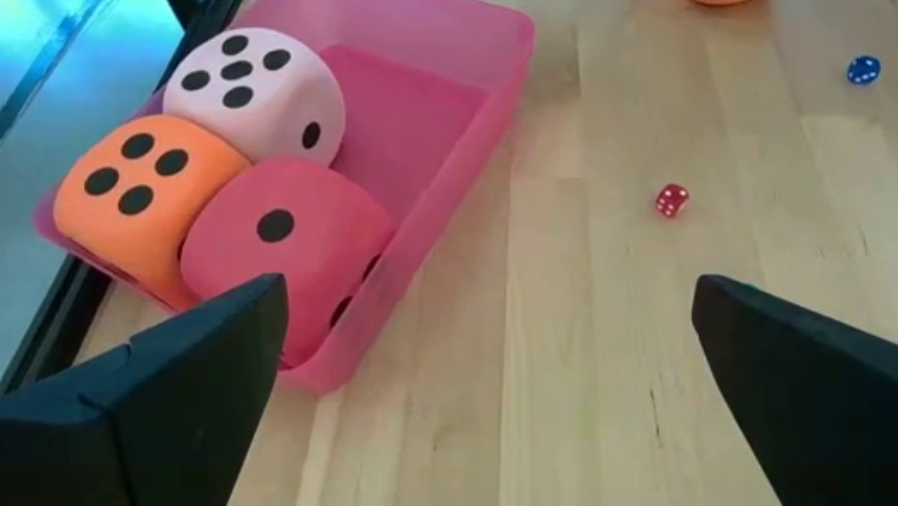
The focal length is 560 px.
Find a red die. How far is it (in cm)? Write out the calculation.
Pixel: (291, 240)
Edge pixels: (221, 191), (345, 298)
Size in the image = sqrt((345 - 221)^2 + (298 - 191)^2) = 164 px
Real size: about 7.7 cm
Depth = focal length * real size / size in the image = 560 * 7.7 / 164 = 26.3 cm
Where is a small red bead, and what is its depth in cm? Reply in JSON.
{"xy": [671, 200], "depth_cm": 32.5}
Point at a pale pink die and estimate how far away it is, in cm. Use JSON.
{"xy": [257, 90], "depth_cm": 29.3}
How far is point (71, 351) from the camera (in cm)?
31.9
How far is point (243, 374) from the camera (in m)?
0.09
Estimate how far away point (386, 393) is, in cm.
28.9
